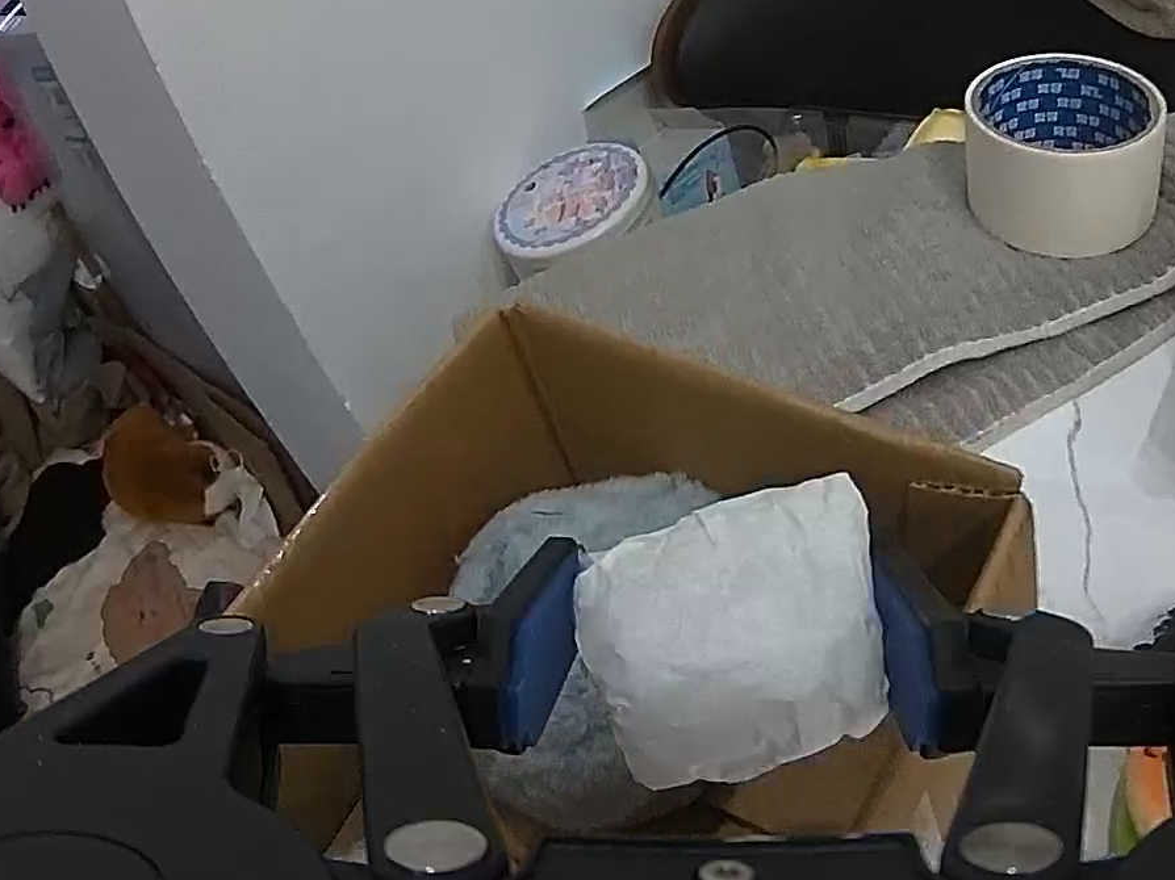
Prompt: If a gripper is opened to exactly fit the white soft packet at 724,633 and then used on the tape roll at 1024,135, would the opening be too narrow or too wide?
Response: Too narrow.

Prompt: Turn this photo 90° to the right: does the white soft packet at 724,633 end up below or above the tape roll?
Response: Above.

Prompt: If a tool must reach the tape roll from the side facing the white soft packet at 724,633, is that right or left, from the camera's view?
Response: Left.

Prompt: If the tape roll and the white soft packet at 724,633 were moved into a crowded drawer, which would need the smaller clear patch, the white soft packet at 724,633 or the tape roll?
Response: The white soft packet.

